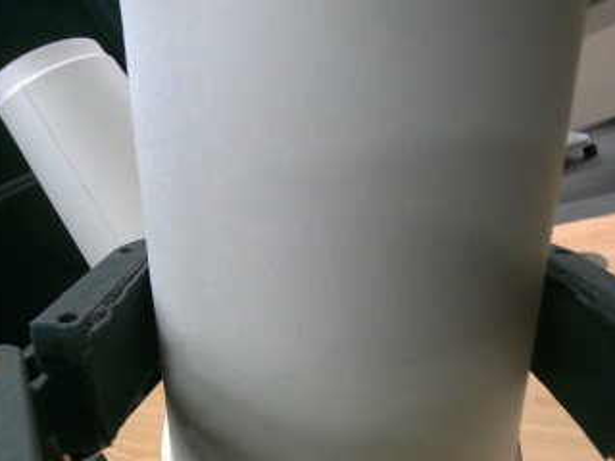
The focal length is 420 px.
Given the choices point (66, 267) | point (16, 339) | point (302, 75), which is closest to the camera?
point (302, 75)

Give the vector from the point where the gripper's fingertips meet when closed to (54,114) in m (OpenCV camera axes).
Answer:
(-0.126, -0.061, 0.080)

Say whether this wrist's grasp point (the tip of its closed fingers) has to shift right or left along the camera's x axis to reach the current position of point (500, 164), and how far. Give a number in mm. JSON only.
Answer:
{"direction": "right", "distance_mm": 19}

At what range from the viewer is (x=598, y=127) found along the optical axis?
1941mm

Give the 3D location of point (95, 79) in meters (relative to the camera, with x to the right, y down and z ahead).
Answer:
(-0.104, -0.074, 0.203)

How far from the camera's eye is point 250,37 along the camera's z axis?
0.167ft

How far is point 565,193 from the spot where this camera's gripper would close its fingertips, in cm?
183.4

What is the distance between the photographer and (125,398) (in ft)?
0.241

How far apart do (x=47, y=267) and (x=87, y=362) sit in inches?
55.38

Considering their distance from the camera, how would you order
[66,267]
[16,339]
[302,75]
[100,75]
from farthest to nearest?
[66,267], [16,339], [100,75], [302,75]

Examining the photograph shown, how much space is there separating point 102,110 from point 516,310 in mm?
201

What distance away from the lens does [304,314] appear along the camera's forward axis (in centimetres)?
6.0

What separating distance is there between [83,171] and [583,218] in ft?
5.408

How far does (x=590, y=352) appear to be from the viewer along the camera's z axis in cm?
7.2

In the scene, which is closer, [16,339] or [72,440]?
[72,440]

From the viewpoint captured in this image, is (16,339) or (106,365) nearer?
(106,365)

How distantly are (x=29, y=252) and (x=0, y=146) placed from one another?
32.0cm

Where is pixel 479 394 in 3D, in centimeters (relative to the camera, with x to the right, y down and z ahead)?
(2.9, 2.8, 7.0)

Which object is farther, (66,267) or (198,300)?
(66,267)

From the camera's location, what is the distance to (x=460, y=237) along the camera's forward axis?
0.059 meters

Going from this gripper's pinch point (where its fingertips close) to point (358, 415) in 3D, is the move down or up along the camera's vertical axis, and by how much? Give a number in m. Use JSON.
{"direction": "down", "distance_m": 0.023}

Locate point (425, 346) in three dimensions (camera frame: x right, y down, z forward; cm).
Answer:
(1.8, 1.7, 6.3)

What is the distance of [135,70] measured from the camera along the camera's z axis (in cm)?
6.3

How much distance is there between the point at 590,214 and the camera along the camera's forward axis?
4.755 ft

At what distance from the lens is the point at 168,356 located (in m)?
0.076

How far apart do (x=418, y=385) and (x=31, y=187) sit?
4.802ft
